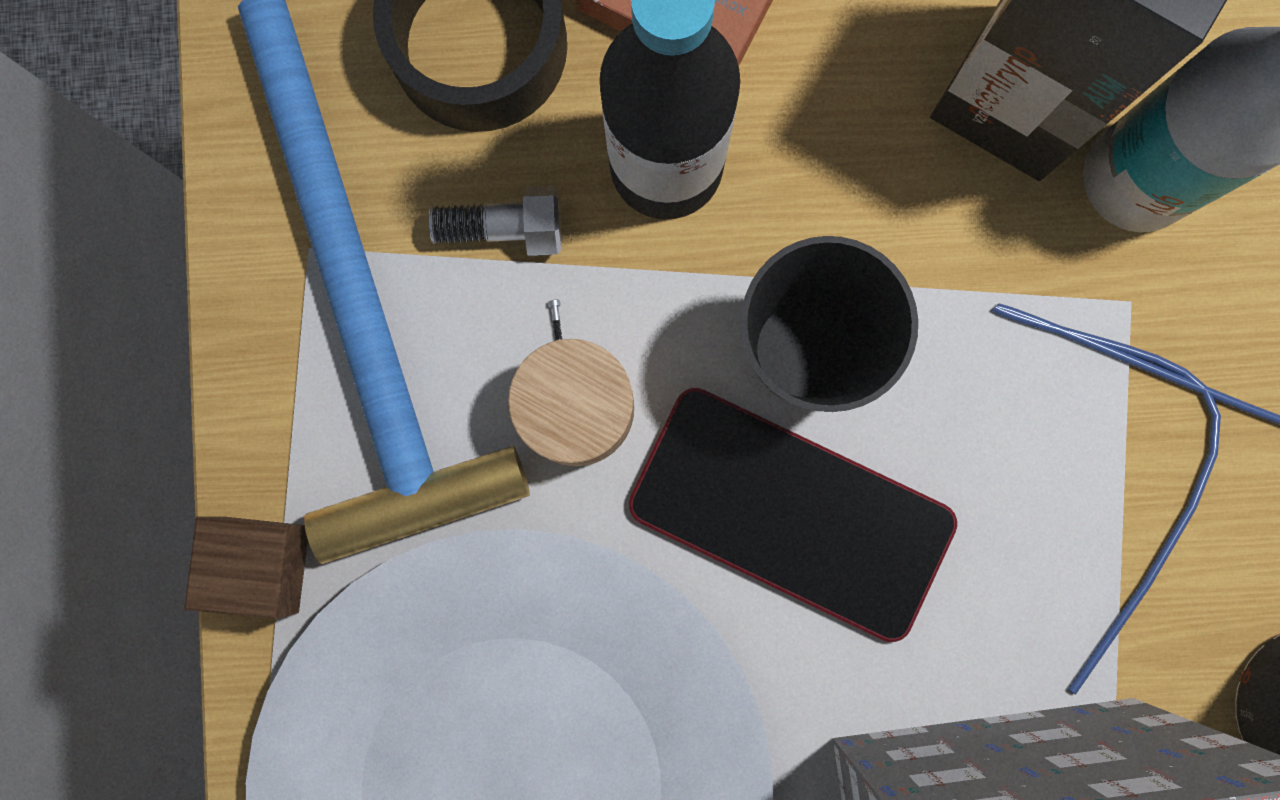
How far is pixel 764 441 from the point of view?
694mm

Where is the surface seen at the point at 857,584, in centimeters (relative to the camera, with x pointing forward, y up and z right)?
(68.7, -9.3, 11.0)

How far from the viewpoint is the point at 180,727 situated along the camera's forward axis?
1.333m

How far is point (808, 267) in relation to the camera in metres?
0.643

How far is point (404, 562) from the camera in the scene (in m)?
0.683

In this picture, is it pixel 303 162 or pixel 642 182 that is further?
pixel 303 162

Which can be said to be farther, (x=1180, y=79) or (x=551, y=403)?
(x=551, y=403)

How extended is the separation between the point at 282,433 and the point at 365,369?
63mm

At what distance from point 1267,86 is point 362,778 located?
0.521 m

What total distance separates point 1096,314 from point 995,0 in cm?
17.5

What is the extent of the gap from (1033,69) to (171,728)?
3.453 ft

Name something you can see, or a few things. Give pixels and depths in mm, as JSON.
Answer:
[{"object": "bolt", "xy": [505, 221], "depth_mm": 689}, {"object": "cylinder", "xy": [571, 402], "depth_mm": 653}]

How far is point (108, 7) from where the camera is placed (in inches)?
60.75

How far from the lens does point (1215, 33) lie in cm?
71.9

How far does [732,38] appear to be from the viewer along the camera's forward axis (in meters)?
0.693

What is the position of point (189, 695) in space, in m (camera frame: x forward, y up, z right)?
(1.364, -0.296, -0.452)

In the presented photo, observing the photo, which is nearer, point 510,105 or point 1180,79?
point 1180,79

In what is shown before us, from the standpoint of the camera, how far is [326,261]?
27.06 inches
